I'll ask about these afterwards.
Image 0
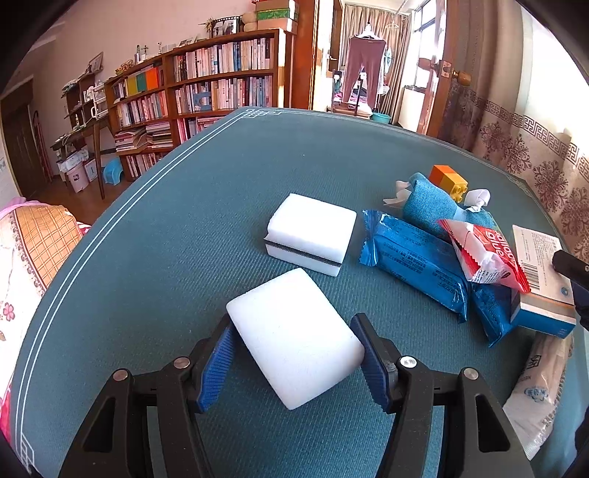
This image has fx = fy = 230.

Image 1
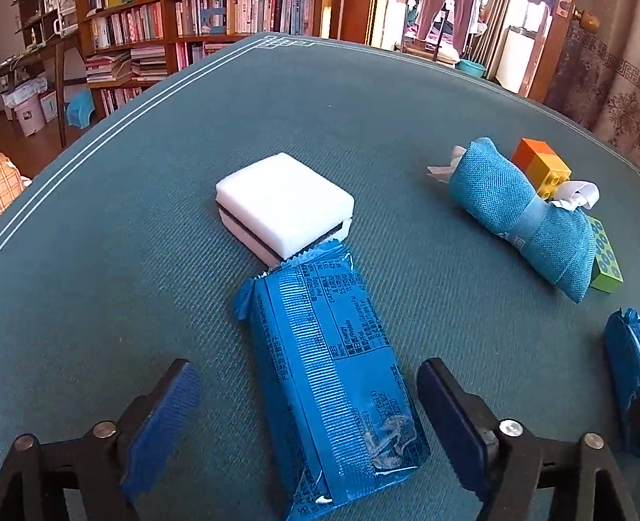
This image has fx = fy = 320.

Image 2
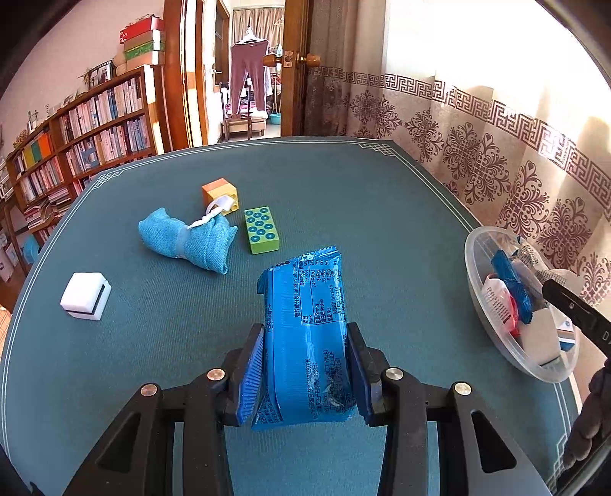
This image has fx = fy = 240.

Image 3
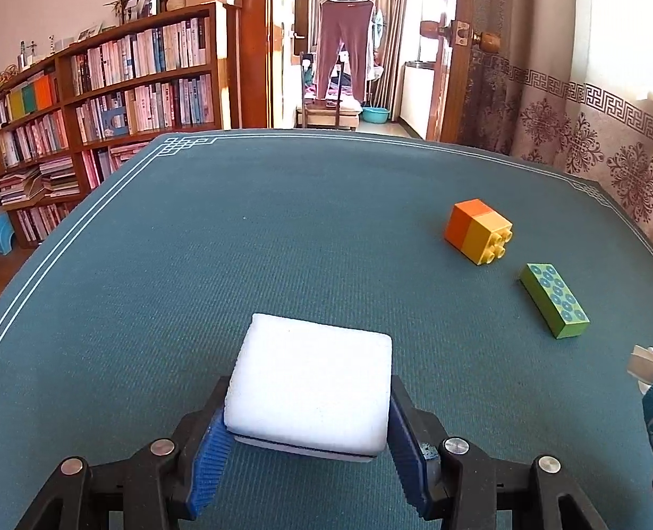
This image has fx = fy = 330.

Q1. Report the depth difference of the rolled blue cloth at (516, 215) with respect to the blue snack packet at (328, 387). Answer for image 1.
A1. The extra depth of the rolled blue cloth at (516, 215) over the blue snack packet at (328, 387) is 59 mm.

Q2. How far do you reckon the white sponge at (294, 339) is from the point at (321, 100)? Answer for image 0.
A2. The real-world distance between the white sponge at (294, 339) and the point at (321, 100) is approximately 3017 mm.

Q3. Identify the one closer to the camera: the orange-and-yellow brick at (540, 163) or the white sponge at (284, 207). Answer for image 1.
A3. Of the orange-and-yellow brick at (540, 163) and the white sponge at (284, 207), nearest the camera position is the white sponge.

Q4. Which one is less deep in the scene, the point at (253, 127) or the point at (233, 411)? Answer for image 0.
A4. From the camera's viewpoint, the closer of the point at (253, 127) and the point at (233, 411) is the point at (233, 411).

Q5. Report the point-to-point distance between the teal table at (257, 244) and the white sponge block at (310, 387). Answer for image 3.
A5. The straight-line distance between the teal table at (257, 244) and the white sponge block at (310, 387) is 153 mm.

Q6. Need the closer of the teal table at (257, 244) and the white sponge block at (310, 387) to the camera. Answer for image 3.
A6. Out of the teal table at (257, 244) and the white sponge block at (310, 387), closest to the camera is the white sponge block.

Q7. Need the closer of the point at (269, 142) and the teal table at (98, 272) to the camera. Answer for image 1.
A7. In the comparison between the point at (269, 142) and the teal table at (98, 272), the closer to the camera is the teal table at (98, 272).

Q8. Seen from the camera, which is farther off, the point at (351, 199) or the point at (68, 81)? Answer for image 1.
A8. Of the point at (351, 199) and the point at (68, 81), the more remote from the camera is the point at (68, 81).

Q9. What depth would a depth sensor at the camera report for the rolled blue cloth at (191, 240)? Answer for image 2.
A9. The distance between the camera and the rolled blue cloth at (191, 240) comes out to 200 mm.

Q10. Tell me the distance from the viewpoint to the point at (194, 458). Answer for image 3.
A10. The z-distance from the camera to the point at (194, 458) is 69 mm.

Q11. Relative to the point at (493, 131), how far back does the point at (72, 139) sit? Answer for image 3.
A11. From the viewpoint, the point at (72, 139) is farther than the point at (493, 131) by approximately 274 mm.

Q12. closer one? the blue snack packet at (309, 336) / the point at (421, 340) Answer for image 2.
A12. Of the two, the blue snack packet at (309, 336) and the point at (421, 340), the one nearest the camera is the blue snack packet at (309, 336).

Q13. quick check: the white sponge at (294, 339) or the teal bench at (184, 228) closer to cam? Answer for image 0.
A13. Of the white sponge at (294, 339) and the teal bench at (184, 228), nearest the camera position is the white sponge.

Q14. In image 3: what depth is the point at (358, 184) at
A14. Measured from the camera, the point at (358, 184) is 318 mm away.

